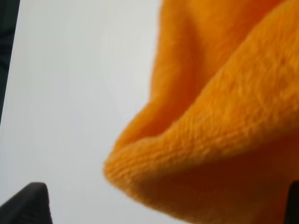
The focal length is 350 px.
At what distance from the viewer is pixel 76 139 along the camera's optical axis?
395 mm

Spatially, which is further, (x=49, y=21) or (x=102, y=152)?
(x=49, y=21)

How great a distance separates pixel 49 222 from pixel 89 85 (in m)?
0.268

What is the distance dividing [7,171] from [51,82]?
0.613ft

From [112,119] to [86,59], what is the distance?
83 millimetres

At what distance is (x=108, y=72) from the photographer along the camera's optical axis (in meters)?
0.351

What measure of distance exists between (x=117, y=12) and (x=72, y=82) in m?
0.107

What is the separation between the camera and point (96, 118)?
0.365m

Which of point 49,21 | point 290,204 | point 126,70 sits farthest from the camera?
point 49,21

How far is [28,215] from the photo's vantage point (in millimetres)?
102

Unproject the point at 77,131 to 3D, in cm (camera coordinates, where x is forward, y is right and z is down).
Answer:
(39.2, -7.9, 2.2)

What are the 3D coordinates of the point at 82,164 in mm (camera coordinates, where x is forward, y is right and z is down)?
(384, -73, 57)

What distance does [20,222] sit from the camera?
9.7 centimetres

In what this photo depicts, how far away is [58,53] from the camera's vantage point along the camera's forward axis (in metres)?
0.433

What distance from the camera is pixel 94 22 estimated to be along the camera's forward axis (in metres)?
0.372

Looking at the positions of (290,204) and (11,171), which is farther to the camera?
(11,171)

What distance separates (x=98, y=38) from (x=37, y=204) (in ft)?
0.912

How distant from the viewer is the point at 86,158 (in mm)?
377

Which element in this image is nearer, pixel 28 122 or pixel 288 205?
pixel 288 205

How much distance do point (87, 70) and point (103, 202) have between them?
13.9 centimetres

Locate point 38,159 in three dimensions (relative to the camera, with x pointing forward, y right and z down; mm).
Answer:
(464, -144, 62)

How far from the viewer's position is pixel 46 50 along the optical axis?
458 millimetres

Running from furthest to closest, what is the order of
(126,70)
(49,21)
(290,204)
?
(49,21) > (126,70) > (290,204)
